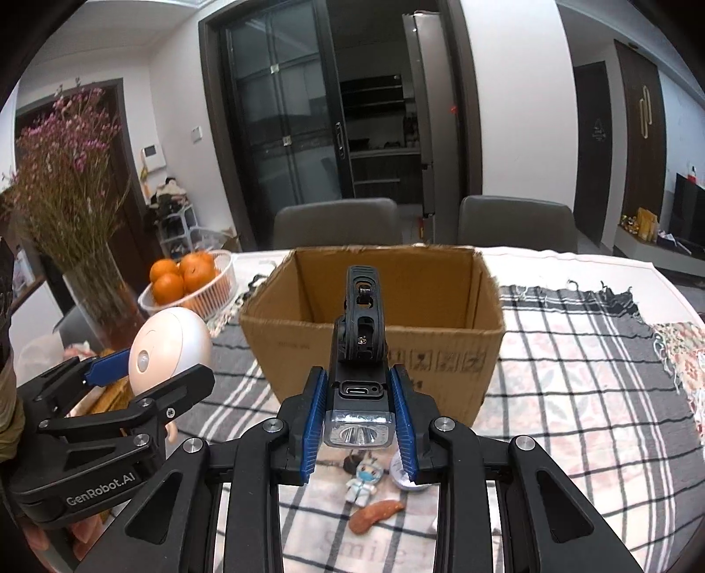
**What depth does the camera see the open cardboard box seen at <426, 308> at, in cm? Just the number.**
35.1

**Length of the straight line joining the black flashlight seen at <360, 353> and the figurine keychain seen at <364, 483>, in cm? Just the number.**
18.7

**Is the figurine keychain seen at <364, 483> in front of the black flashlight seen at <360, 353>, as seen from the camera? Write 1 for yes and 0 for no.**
0

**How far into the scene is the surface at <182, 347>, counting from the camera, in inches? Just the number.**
4.9

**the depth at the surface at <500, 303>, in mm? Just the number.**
202

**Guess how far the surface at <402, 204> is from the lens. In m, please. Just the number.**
3.194

